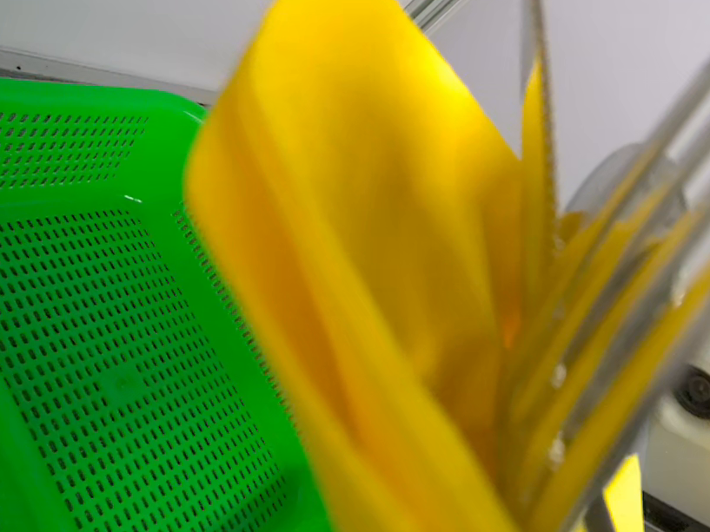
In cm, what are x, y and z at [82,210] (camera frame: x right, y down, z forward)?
(-20.9, -4.8, 55.7)

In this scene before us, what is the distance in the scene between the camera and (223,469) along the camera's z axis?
0.525m

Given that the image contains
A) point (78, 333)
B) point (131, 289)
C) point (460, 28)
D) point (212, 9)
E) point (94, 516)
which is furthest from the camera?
point (460, 28)

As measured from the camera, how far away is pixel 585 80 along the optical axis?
701mm

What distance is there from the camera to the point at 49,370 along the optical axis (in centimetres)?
48.1

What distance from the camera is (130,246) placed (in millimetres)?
572

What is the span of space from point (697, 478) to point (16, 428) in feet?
1.029

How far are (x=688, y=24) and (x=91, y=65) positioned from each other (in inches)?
26.30

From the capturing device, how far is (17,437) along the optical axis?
35.0 centimetres

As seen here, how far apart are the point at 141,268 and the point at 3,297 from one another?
0.102 metres

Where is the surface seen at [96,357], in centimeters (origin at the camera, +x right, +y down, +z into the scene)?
(-17.4, 5.5, 50.4)

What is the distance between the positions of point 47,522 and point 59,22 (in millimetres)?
435

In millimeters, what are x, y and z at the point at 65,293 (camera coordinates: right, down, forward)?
(-199, 13, 514)

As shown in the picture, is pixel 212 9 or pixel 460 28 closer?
pixel 212 9

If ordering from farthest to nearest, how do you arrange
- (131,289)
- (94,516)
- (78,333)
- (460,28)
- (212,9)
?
(460,28), (212,9), (131,289), (78,333), (94,516)

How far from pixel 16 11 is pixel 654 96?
66.0cm

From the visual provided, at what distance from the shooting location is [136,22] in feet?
2.115

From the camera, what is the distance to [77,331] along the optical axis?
0.506m

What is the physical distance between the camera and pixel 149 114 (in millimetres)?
536

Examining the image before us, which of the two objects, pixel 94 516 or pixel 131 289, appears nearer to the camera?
pixel 94 516

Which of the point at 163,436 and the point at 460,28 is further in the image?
the point at 460,28

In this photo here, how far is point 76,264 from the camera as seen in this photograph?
1.739ft

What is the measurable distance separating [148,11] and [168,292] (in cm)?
27.0
